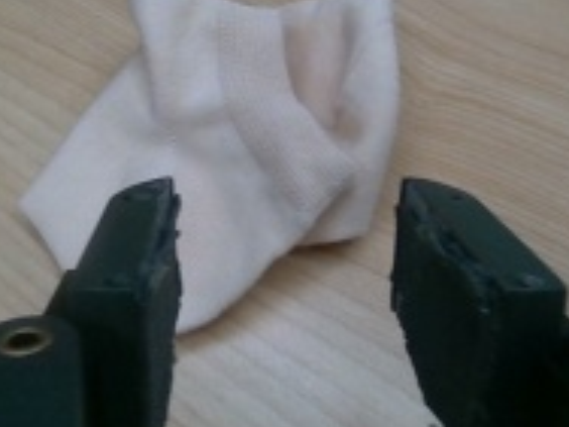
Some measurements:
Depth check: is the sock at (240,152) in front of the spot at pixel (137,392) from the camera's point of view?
No.

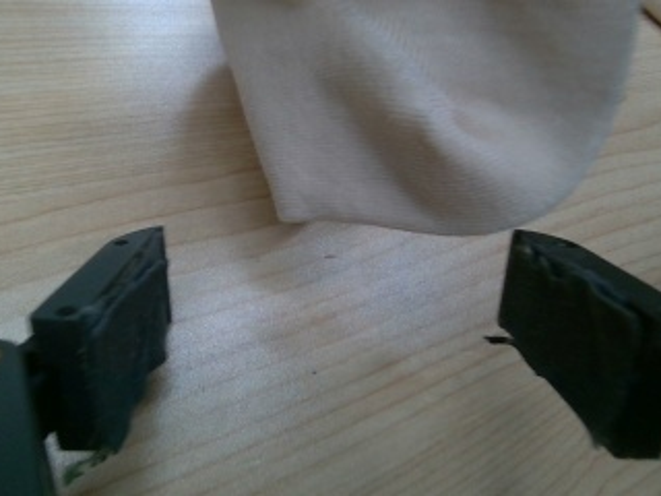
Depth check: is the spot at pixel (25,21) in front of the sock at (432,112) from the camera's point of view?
No.

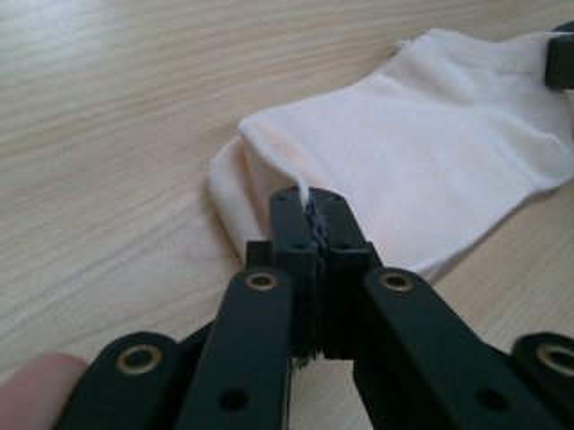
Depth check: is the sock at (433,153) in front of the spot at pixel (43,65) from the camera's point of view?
No.

